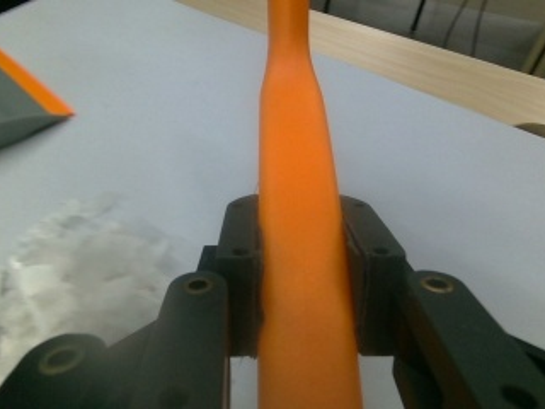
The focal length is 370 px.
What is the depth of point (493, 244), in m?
0.20
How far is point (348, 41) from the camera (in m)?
0.37
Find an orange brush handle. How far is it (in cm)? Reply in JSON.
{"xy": [307, 345], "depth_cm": 7.5}
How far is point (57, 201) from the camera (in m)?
0.24
